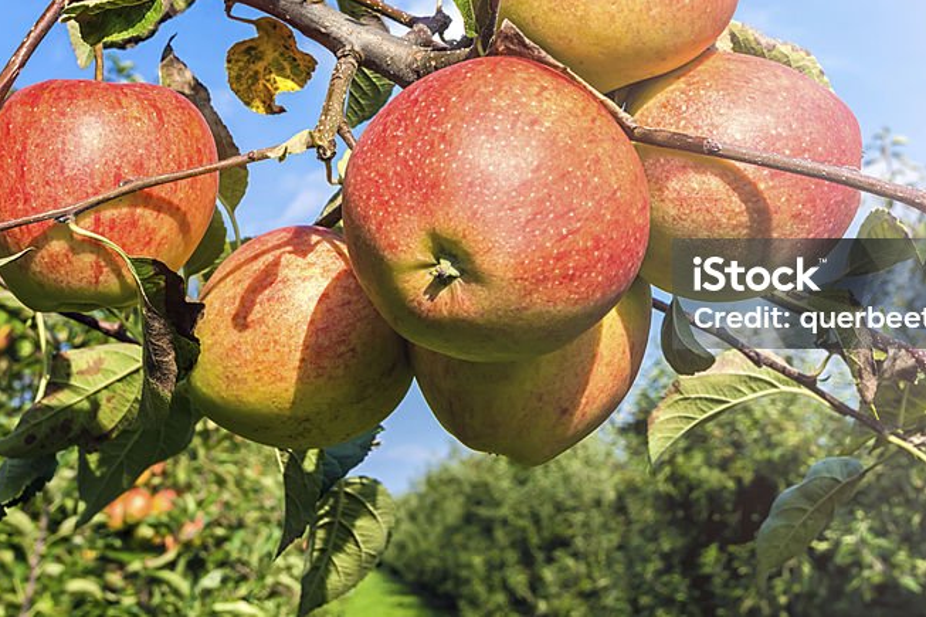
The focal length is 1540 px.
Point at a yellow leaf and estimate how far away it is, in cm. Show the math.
Position in the image: (268, 67)
Edge pixels: (247, 107), (287, 26)
Size in the image = √((287 - 247)² + (107 - 26)²) = 90 px
Physical size ≈ 3.0 cm
Distance from the camera = focal length × physical size / size in the image = 1540 × 3.0 / 90 = 51.3 cm
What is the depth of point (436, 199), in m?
0.373
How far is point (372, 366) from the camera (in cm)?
46.1
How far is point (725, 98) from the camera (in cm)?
42.9
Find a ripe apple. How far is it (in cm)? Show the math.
Position in the image: (494, 210)
Edge pixels: (346, 221), (645, 196)
Size in the image = √((645 - 346)² + (221 - 196)²) = 300 px
Physical size ≈ 7.4 cm
Distance from the camera = focal length × physical size / size in the image = 1540 × 7.4 / 300 = 38.0 cm
